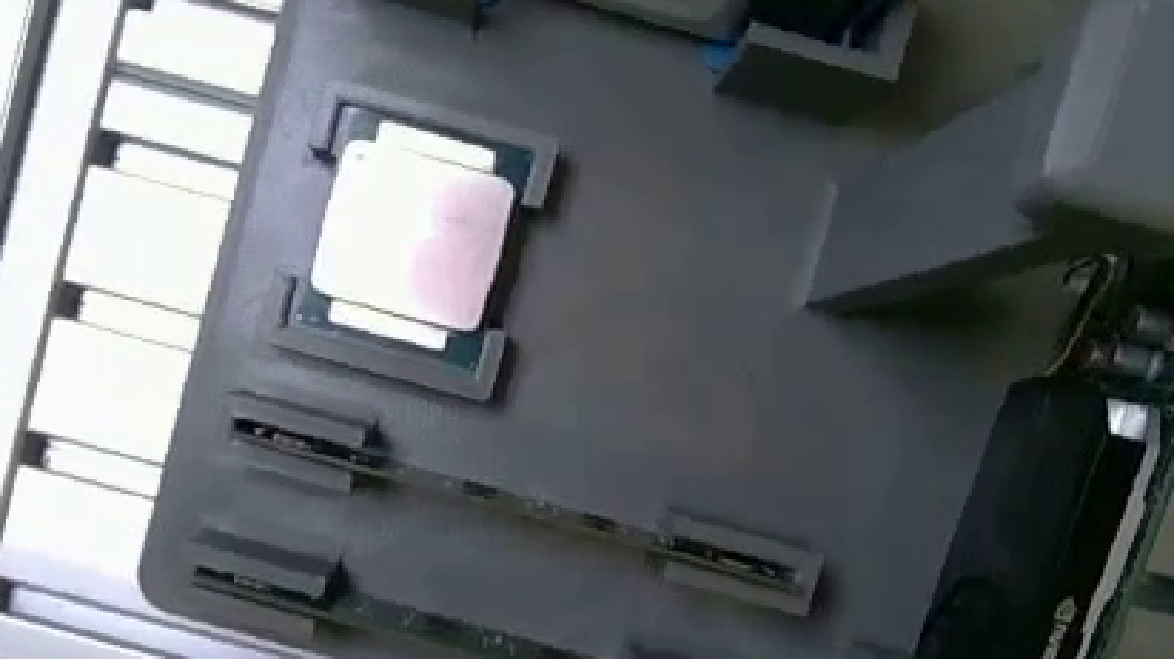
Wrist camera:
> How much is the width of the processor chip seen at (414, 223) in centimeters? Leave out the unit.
4.2
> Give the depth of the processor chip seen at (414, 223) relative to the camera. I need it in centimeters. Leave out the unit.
26.5
